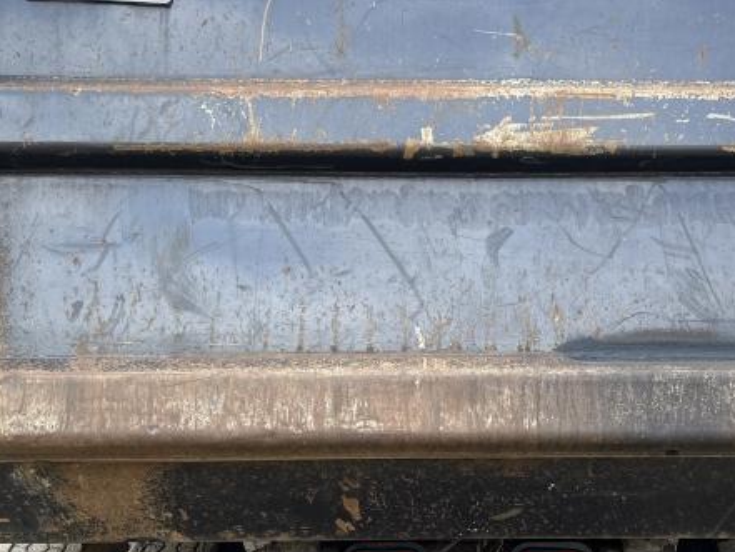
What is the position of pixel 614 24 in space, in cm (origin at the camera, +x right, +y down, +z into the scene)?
(56, -57, 247)

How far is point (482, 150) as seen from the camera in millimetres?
2335

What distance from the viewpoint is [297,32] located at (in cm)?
251

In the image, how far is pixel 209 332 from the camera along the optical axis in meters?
2.38

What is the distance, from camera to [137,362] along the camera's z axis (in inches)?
93.0

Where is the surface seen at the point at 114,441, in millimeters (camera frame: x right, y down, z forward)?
(-497, 329, 2211)

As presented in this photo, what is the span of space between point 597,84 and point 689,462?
854 millimetres

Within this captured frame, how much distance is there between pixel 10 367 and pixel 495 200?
1079 millimetres

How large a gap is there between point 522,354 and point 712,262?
18.2 inches

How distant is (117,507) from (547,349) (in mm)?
983

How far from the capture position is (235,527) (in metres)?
2.40

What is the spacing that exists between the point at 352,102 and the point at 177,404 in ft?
2.40

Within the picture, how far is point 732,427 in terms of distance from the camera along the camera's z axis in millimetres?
2120

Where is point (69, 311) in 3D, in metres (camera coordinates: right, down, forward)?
(-0.63, 0.08, 2.41)

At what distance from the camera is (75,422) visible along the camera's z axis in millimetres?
2221

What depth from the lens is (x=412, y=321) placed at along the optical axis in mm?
2350

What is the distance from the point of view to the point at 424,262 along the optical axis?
236 cm

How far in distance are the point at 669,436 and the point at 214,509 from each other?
0.98 metres
